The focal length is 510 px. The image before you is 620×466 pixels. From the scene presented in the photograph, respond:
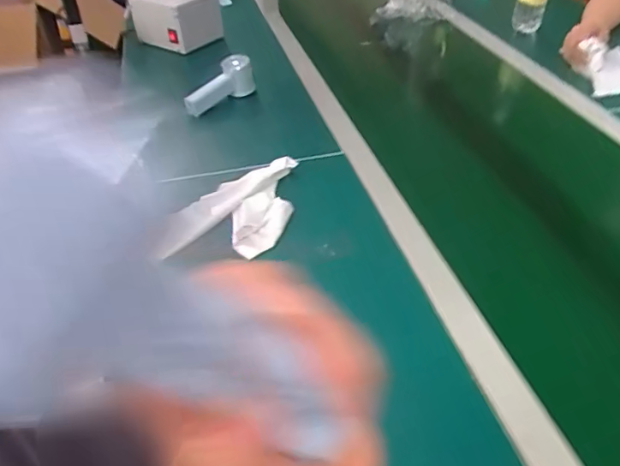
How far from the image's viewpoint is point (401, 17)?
1.294 metres

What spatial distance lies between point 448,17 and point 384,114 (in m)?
0.380

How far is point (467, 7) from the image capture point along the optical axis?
1.415m

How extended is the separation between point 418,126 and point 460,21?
38.2cm

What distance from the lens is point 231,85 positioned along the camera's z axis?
92.3 centimetres

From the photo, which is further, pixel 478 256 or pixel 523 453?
pixel 478 256

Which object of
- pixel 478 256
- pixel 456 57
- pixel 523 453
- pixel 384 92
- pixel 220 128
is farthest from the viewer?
pixel 478 256

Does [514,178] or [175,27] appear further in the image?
[514,178]

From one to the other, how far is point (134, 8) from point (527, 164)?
1.149m

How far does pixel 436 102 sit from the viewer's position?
152.4 cm

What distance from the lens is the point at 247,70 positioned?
3.079 feet

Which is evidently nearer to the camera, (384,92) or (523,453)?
(523,453)

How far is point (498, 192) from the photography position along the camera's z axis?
1662 millimetres

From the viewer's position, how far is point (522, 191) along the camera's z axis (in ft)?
5.253

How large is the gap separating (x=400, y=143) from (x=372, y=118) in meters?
0.136

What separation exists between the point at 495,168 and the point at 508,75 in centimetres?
35.1

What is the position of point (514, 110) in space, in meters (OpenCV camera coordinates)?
(0.566, -0.338, 1.414)

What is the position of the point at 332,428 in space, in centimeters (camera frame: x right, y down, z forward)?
(0.8, 6.8, 17.7)

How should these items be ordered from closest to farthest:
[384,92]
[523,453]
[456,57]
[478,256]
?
[523,453] → [456,57] → [384,92] → [478,256]

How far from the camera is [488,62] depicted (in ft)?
4.357

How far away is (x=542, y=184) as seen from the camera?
1.522 meters

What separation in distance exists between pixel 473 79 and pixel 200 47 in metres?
0.753

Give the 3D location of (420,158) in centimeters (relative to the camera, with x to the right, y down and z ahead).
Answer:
(36.4, -24.6, 167.3)
